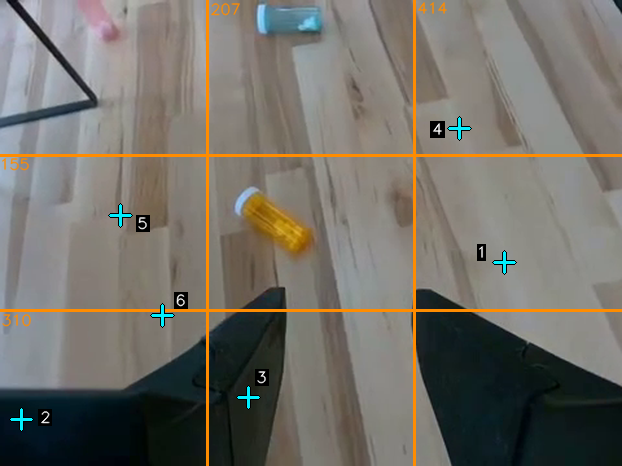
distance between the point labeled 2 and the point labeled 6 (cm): 30.9
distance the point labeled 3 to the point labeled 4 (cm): 34.4
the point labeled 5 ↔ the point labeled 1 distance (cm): 31.8
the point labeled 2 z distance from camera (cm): 3.4
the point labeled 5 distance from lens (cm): 36.7
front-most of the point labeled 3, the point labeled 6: point labeled 3
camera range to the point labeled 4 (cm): 35.8
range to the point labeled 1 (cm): 30.8
